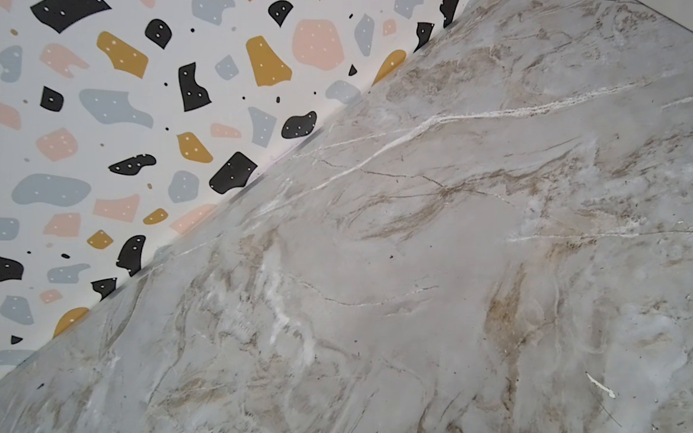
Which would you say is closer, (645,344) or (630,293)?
(645,344)

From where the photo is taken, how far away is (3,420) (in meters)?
0.455

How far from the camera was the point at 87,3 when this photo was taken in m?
0.420

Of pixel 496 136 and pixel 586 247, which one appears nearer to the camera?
pixel 586 247

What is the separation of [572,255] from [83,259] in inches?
20.55

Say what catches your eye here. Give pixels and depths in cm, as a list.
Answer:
- table (465, 276): 28.9 cm

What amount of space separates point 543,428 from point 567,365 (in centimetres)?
3.9

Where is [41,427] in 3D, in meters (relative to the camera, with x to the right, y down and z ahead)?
(-0.293, 0.196, 0.419)

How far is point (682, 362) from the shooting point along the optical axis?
0.613 feet

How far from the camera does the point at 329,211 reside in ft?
1.342

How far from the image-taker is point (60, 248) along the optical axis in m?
0.499

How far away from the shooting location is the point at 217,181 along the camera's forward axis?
53.5cm

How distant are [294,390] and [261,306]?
0.093 meters

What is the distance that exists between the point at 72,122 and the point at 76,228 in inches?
4.37

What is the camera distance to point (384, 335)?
11.50 inches

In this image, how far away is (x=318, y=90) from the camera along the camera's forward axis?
532mm

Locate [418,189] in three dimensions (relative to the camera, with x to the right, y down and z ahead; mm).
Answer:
(68, -21, 368)

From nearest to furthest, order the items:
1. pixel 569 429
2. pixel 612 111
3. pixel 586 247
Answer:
pixel 569 429, pixel 586 247, pixel 612 111
